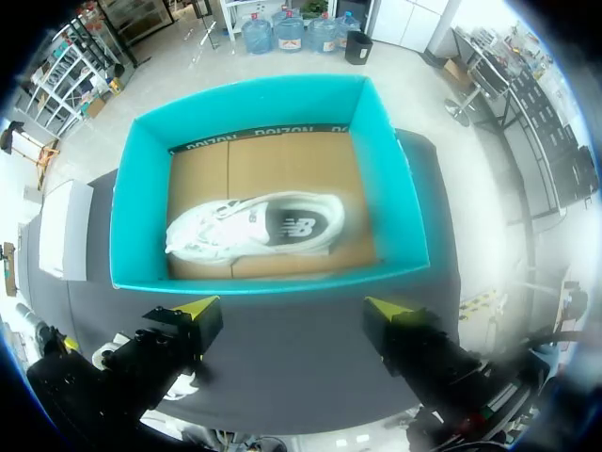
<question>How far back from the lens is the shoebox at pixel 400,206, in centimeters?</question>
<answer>23.4 cm</answer>
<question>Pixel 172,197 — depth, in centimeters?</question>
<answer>35.0 cm</answer>
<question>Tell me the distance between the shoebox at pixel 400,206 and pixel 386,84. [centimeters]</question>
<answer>178.7 cm</answer>
